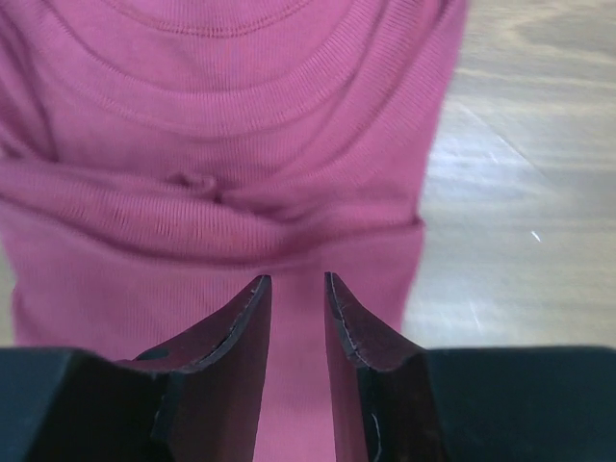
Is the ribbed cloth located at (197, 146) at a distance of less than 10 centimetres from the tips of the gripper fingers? yes
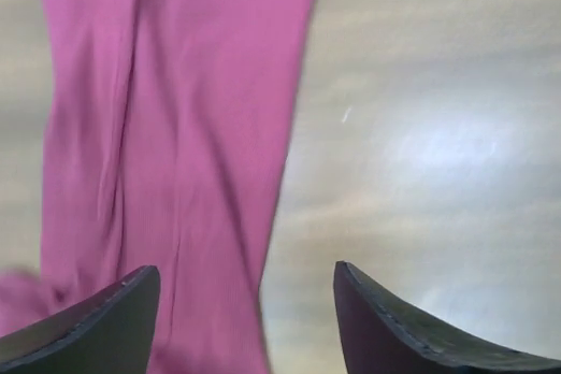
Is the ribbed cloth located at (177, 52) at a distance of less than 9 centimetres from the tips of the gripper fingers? no
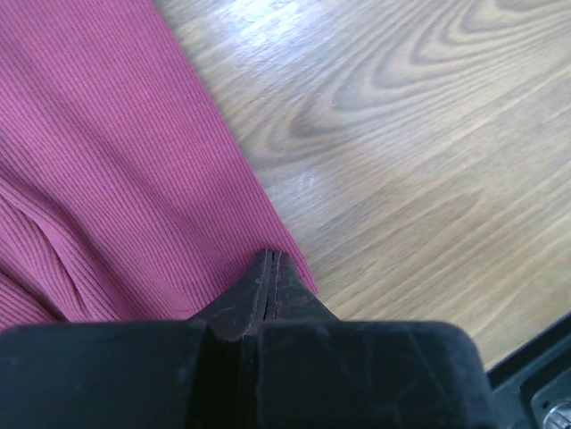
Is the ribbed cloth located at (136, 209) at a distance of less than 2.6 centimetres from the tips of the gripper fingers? no
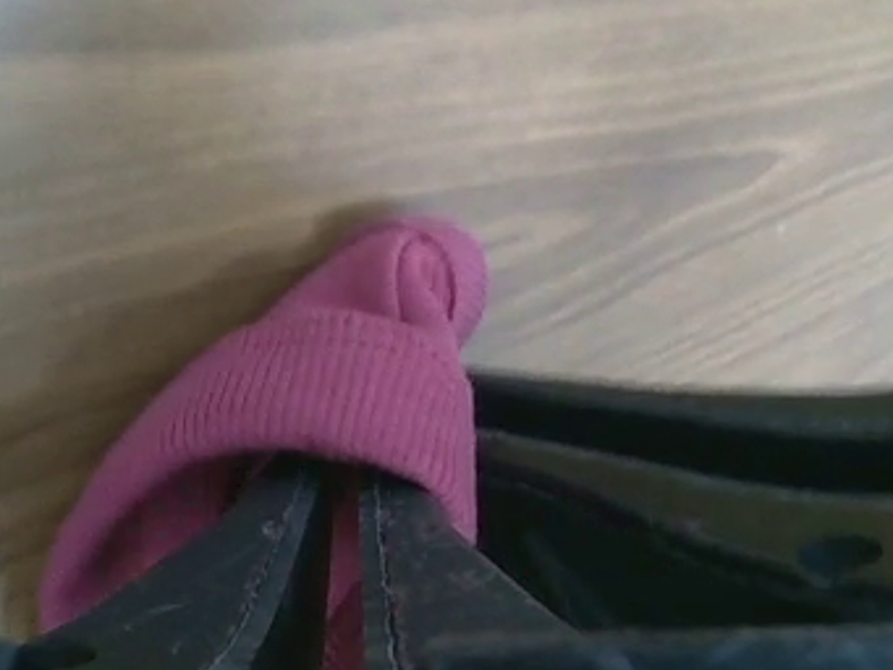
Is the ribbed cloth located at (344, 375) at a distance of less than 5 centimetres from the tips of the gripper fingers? yes
